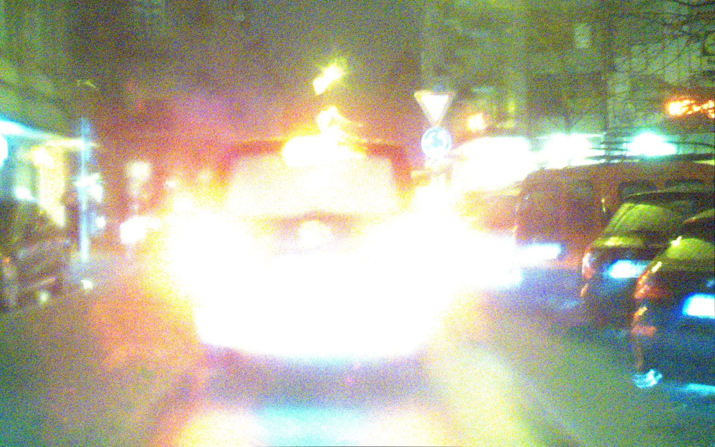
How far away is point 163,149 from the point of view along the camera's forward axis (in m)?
61.5

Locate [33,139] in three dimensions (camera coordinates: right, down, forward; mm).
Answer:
(-8482, -2092, 33614)

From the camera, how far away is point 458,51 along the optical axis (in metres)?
26.4

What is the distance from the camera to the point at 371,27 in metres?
26.3

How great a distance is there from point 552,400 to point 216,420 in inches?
104

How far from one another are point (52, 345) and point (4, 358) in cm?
124

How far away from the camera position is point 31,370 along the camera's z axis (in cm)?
1106

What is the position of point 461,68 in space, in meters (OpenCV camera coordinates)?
(2.19, -3.09, 26.41)

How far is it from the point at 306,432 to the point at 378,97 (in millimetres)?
18672

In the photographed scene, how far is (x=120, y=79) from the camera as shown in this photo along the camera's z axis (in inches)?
2365

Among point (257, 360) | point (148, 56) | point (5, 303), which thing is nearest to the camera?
point (257, 360)

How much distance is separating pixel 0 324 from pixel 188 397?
5.97m

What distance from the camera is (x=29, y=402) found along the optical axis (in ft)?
30.3

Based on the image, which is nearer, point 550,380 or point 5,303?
point 550,380

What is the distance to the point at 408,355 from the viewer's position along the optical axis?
10049 millimetres

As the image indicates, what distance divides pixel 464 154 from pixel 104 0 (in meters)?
37.2

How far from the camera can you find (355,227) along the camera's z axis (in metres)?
9.88

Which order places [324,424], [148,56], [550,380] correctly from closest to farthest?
1. [324,424]
2. [550,380]
3. [148,56]

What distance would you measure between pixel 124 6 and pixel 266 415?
5293cm

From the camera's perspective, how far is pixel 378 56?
1041 inches

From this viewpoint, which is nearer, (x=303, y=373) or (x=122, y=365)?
(x=303, y=373)

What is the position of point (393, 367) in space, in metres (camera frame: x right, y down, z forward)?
(0.30, 1.13, 9.84)
